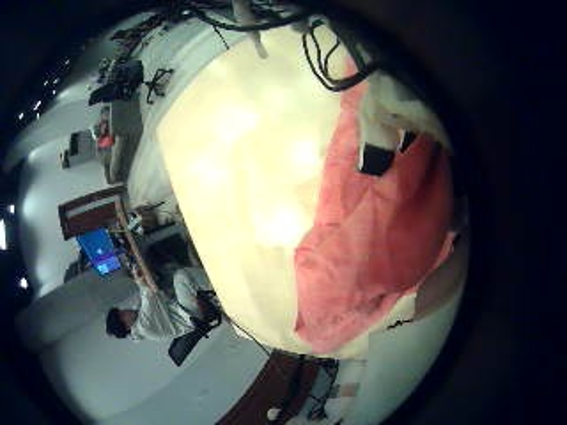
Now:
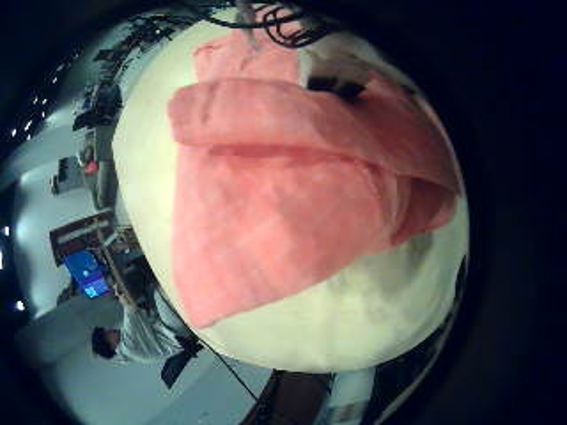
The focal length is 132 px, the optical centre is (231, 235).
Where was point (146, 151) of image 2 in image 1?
[239, 171]
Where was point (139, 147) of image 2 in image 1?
[224, 160]
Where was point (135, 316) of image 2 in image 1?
[154, 298]
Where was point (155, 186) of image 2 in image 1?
[247, 212]
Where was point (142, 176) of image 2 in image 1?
[226, 193]
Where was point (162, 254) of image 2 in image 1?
[231, 264]
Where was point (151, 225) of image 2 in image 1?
[226, 240]
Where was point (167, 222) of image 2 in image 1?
[254, 246]
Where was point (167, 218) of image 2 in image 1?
[256, 243]
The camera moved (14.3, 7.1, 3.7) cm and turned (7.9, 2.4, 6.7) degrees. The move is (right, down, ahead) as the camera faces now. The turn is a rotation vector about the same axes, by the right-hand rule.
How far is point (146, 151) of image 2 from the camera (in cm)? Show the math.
Match in image 1: (239, 171)
Lens distortion: too large to triangulate
Depth: about 18.1 cm
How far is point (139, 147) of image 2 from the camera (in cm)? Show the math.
Match in image 1: (224, 160)
Lens distortion: too large to triangulate
Depth: about 19.2 cm
